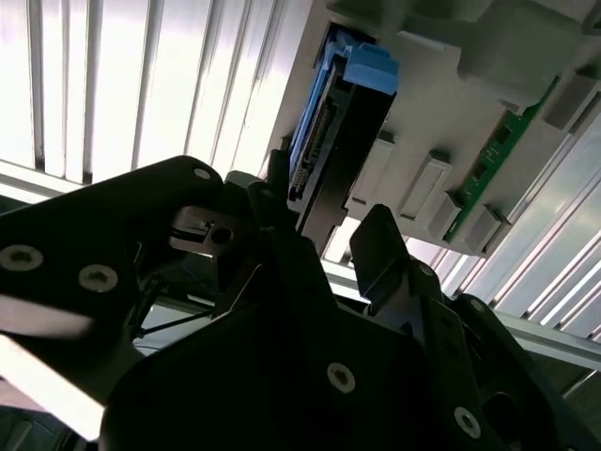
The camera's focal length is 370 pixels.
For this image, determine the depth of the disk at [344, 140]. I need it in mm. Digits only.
130
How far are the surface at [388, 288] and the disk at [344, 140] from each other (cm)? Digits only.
5.3
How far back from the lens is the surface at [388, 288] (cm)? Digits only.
11.8
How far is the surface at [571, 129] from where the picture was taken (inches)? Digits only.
9.8
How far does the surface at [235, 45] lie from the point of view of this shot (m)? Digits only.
0.257
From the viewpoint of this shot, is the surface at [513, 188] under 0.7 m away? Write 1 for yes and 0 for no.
1
